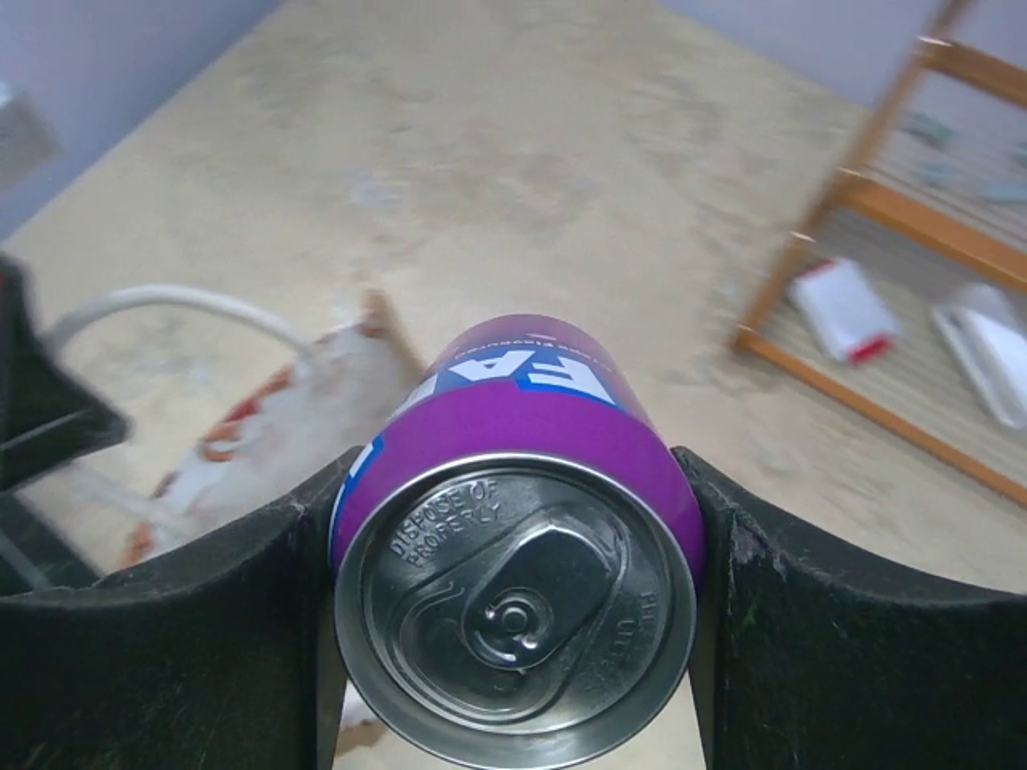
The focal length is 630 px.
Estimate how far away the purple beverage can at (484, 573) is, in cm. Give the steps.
Physical size ≈ 6.1 cm
Edge pixels: (345, 660), (672, 457)
Size in the image = √((672 - 345)² + (660 - 457)²) = 385 px
Depth = focal length · physical size / size in the image = 630 · 6.1 / 385 = 10.0 cm
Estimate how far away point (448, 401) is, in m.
0.106
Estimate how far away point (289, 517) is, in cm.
9.9
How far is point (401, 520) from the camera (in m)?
0.092
